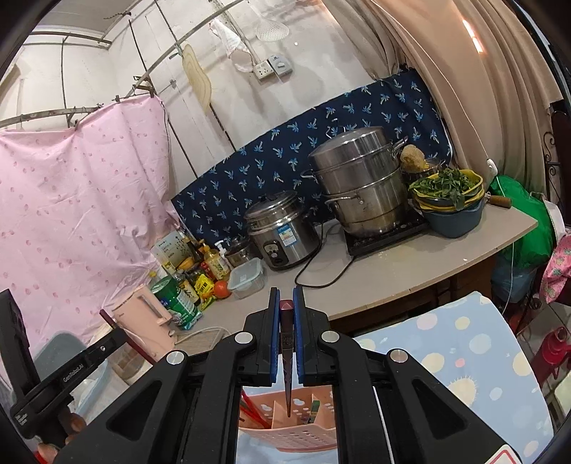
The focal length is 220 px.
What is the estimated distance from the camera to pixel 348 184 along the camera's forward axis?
1.995 ft

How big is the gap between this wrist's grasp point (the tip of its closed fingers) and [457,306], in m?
0.447

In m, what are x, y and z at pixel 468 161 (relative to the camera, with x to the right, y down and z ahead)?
(0.781, -0.337, 0.664)

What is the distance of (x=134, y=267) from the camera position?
2.613 feet

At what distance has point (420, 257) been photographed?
0.530 m

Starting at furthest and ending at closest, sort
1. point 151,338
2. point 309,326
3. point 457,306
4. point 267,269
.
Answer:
point 267,269 > point 151,338 > point 457,306 > point 309,326

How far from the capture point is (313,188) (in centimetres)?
100.1

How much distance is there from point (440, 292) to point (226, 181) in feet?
3.382

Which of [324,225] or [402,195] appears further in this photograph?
[324,225]

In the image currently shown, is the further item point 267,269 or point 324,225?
point 324,225

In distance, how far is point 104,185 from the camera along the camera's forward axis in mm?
742

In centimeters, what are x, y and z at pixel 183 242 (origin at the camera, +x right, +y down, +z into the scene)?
(-58.1, 1.6, 114.5)

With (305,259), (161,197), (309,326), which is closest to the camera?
(309,326)

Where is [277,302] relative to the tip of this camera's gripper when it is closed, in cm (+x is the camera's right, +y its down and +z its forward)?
(-0.6, -0.5, -2.0)

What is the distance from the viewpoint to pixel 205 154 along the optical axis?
3.593 feet

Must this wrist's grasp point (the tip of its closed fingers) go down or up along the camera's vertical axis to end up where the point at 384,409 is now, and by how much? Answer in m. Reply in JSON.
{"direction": "down", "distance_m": 0.024}

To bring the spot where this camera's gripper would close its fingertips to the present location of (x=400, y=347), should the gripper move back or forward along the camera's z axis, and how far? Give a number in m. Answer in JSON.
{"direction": "forward", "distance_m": 0.237}

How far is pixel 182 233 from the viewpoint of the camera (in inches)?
47.12

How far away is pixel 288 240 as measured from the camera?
795mm

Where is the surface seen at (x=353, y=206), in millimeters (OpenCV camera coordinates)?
(195, -99, 629)

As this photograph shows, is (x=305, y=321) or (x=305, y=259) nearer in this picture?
(x=305, y=321)

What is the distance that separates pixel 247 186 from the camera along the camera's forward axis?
1031mm

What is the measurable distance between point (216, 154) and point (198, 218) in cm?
37.1

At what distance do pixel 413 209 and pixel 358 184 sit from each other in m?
0.260

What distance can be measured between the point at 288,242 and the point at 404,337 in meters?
0.517

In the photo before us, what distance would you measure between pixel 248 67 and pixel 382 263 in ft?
2.921

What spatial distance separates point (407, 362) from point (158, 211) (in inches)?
47.16
